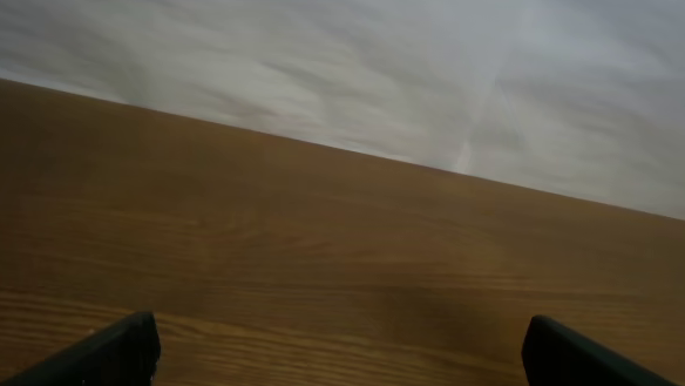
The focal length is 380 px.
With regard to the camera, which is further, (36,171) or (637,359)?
(36,171)

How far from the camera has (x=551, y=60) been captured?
22.87 inches

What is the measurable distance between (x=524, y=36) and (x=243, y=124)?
0.450 meters

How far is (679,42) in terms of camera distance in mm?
574

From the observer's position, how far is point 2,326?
0.804ft

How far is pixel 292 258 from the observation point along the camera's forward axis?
0.376m

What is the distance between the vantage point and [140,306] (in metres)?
0.284

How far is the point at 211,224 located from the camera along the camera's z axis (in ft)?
1.277

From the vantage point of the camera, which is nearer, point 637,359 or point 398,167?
point 637,359

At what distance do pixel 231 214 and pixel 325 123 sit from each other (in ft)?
0.878

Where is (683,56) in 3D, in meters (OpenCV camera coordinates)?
(0.517, -0.206, 0.584)

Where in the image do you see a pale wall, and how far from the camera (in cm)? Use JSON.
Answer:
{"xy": [320, 56], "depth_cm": 57.0}

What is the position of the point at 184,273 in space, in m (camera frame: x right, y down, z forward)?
(-0.136, 0.070, 0.323)

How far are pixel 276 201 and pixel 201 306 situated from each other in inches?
7.11

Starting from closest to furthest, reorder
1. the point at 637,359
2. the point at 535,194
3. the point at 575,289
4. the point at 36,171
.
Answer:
the point at 637,359, the point at 36,171, the point at 575,289, the point at 535,194

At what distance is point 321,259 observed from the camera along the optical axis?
385mm

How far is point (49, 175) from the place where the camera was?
0.393 meters

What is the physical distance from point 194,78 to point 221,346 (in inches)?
17.39
